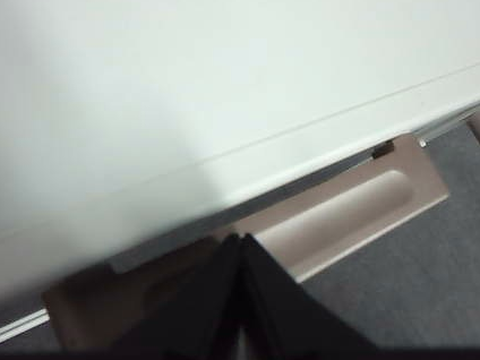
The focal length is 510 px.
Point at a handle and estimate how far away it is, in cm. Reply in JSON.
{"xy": [343, 215], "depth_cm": 16.9}
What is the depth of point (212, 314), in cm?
9.0
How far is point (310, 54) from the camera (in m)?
0.168
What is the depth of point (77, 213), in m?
0.122
